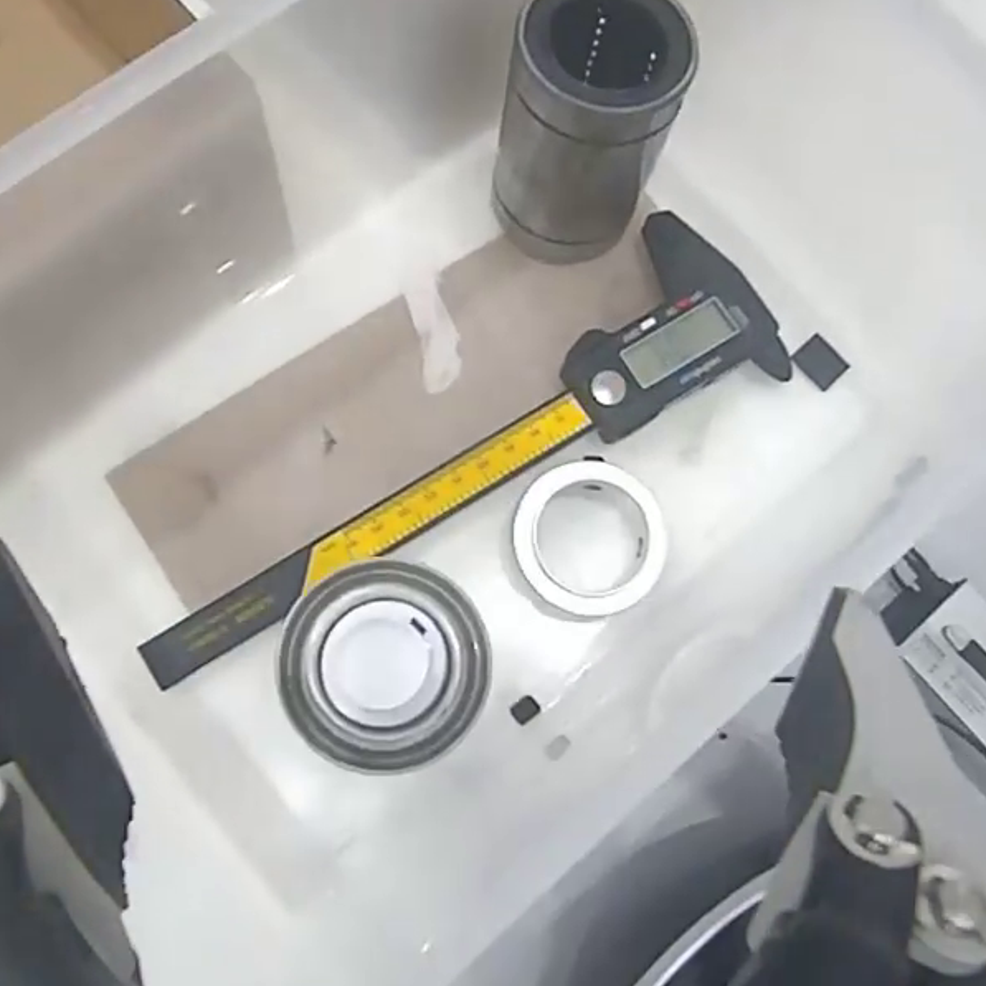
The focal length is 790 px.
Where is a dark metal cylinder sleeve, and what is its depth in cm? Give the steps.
Position in the image: (605, 53)
Edge pixels: (504, 104), (667, 131)
Apparent size = √((667 - 504)² + (131 - 104)²) = 165 px
Physical size ≈ 4.7 cm
Distance from the camera = focal length × physical size / apparent size = 790 × 4.7 / 165 = 22.5 cm
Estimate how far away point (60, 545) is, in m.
0.252
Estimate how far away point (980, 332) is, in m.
0.241
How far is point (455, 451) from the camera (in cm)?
26.3
